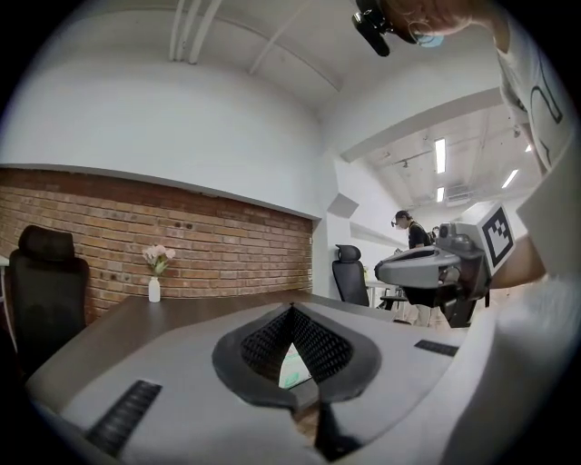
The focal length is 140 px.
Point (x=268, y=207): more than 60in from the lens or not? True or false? false
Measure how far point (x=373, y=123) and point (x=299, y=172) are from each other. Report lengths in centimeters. 94.7
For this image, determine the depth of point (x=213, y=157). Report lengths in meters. 0.795
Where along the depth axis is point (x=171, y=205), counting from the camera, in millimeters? 710
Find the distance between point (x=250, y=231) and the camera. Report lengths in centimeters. 102.4
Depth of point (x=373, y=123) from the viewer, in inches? 41.5
